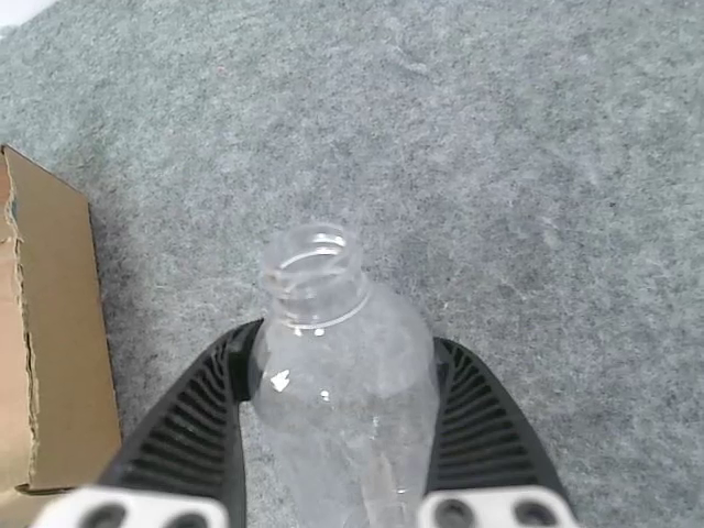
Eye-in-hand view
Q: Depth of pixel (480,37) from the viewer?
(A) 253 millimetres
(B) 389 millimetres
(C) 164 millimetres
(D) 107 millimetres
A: A
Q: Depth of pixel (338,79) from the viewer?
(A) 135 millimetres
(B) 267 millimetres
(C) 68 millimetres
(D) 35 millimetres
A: B
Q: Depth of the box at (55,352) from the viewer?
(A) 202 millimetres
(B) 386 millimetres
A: A
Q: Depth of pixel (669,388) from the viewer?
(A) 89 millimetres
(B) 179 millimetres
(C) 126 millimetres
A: B
